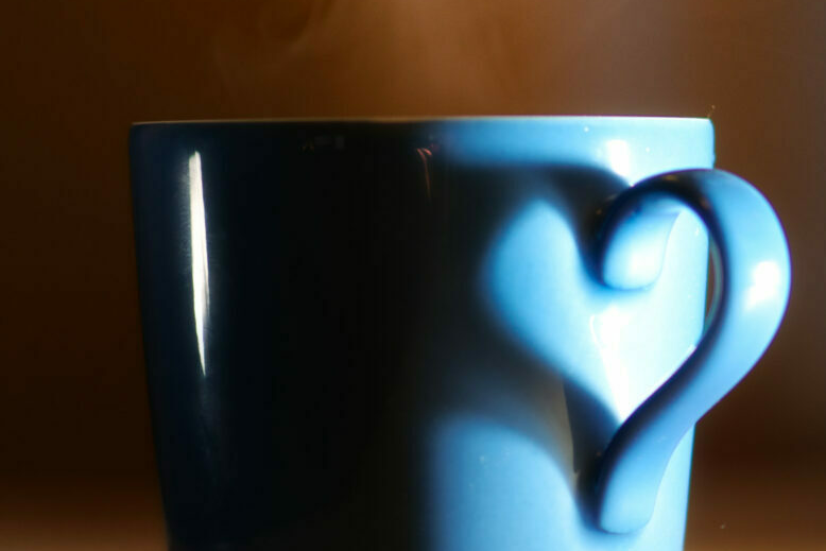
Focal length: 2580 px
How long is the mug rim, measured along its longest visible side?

9.1 cm

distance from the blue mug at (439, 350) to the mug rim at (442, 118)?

3.7 cm

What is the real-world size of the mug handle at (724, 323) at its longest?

5.7 cm

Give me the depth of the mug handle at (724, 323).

39.2 cm

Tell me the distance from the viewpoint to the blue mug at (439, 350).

40.6 cm

